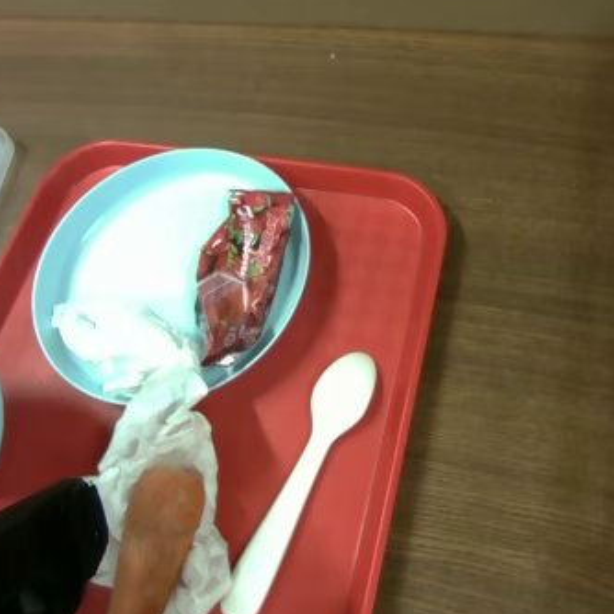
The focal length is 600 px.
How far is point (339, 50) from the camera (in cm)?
47.6
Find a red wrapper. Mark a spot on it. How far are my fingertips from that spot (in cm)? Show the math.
Where the fingertips would meet: at (375, 509), depth ≈ 9.5 cm
Red wrapper: at (239, 267), depth ≈ 37.8 cm
Ahead = object depth - fingertip depth = 37.8 - 9.5 = 28.3 cm
Right of the fingertips ≈ -8.7 cm
Down from the fingertips ≈ -4.9 cm
Distance = sqrt(ahead^2 + right^2 + down^2) = sqrt(28.3^2 + (-8.7)^2 + (-4.9)^2) = 30.0 cm
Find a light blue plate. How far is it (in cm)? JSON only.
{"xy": [120, 254], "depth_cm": 41.0}
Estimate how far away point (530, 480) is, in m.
0.322
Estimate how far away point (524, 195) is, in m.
0.400
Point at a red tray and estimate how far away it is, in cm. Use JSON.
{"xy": [374, 212], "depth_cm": 40.3}
